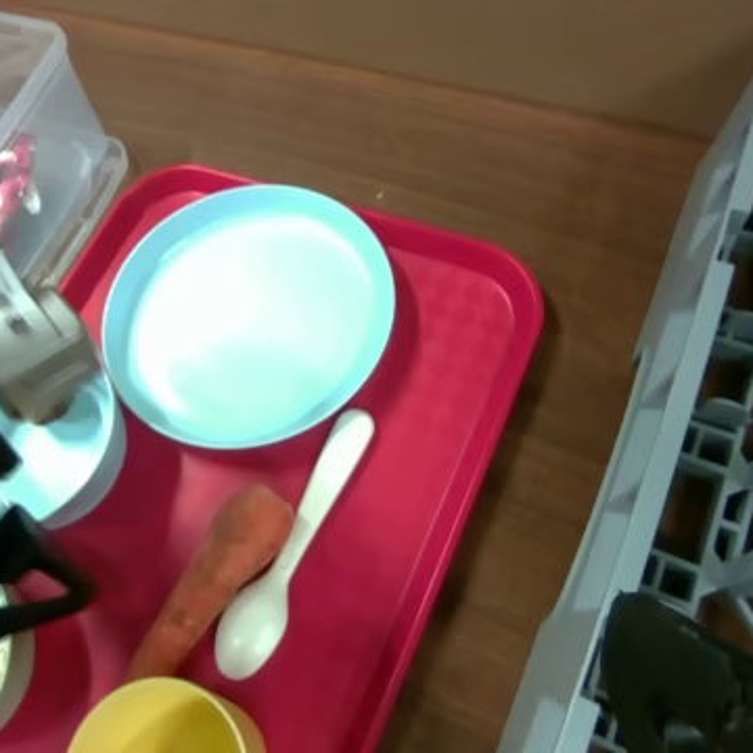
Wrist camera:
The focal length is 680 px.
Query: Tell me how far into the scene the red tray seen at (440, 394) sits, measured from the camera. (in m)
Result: 0.389
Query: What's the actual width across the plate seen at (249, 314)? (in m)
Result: 0.183
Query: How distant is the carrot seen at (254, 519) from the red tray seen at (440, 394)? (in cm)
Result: 13.1
